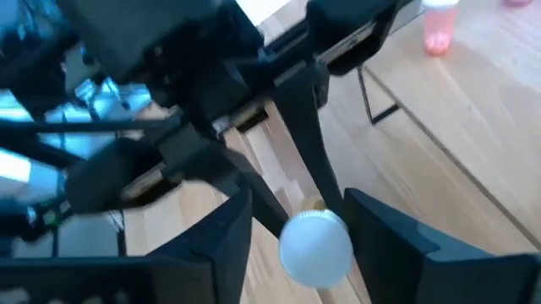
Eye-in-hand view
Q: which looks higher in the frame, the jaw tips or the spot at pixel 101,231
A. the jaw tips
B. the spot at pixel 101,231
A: A
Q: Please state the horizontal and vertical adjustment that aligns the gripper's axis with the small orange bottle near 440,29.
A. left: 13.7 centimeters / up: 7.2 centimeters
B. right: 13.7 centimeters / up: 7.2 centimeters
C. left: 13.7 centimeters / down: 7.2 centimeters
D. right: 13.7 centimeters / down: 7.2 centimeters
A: B
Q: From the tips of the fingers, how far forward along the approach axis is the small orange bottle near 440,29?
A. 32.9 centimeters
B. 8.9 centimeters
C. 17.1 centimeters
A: C
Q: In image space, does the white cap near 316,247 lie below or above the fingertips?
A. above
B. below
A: B
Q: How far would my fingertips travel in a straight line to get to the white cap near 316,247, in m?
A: 0.021 meters
